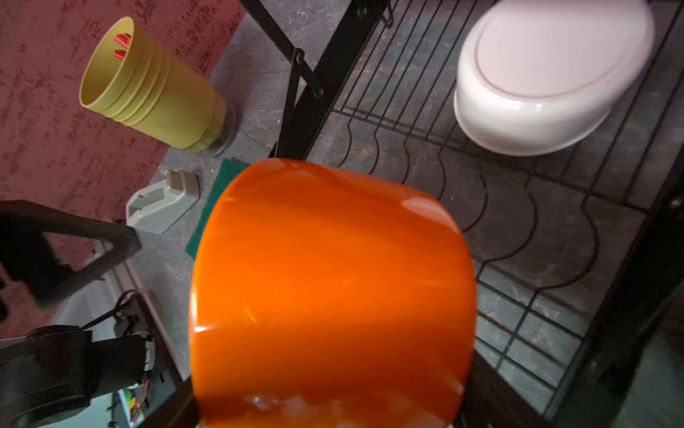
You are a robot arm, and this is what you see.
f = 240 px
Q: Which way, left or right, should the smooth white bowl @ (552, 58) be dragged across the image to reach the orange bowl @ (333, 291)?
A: Left.
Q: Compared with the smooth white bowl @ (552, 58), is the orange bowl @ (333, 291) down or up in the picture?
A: Down.
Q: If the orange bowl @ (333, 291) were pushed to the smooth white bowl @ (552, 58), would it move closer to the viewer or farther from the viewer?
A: Farther.
